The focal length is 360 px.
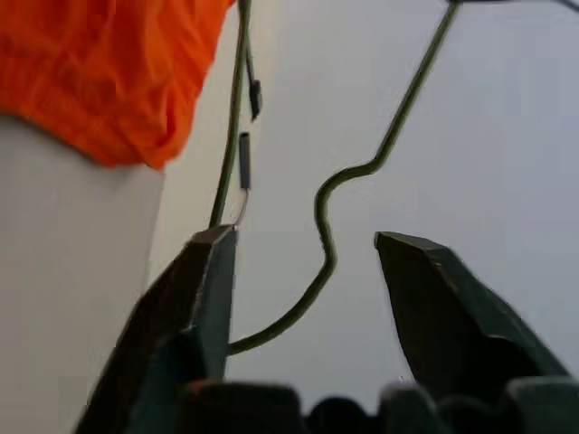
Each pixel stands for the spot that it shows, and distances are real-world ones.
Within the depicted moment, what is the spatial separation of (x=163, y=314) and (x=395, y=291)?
57 millimetres

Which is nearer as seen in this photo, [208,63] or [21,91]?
[21,91]

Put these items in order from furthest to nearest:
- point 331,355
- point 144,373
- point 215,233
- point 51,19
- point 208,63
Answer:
point 331,355, point 208,63, point 51,19, point 215,233, point 144,373

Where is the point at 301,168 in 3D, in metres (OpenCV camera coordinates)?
(0.031, -0.087, 0.649)

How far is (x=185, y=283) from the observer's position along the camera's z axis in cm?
6.7

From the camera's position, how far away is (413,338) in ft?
0.262

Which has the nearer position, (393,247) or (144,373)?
(144,373)

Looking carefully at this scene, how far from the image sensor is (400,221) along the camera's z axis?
0.606m

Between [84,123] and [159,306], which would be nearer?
[159,306]

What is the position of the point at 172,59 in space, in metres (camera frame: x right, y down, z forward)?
(-0.068, -0.096, 0.216)

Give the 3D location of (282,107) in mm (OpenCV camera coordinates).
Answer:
(-3, -203, 661)

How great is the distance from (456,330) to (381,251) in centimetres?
3.8

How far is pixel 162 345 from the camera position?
62 mm

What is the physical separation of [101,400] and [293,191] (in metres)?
0.596

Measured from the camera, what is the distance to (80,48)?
0.176 meters

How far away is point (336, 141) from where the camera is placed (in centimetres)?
64.6

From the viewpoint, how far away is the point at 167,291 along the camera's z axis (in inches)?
2.61

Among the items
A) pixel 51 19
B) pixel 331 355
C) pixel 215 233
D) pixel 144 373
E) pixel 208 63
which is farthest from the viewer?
pixel 331 355

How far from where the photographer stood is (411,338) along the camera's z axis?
81 mm

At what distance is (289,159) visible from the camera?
65.3cm

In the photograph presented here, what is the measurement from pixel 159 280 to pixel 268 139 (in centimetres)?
61.0

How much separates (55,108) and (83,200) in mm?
64

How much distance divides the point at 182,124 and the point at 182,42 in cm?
5.1
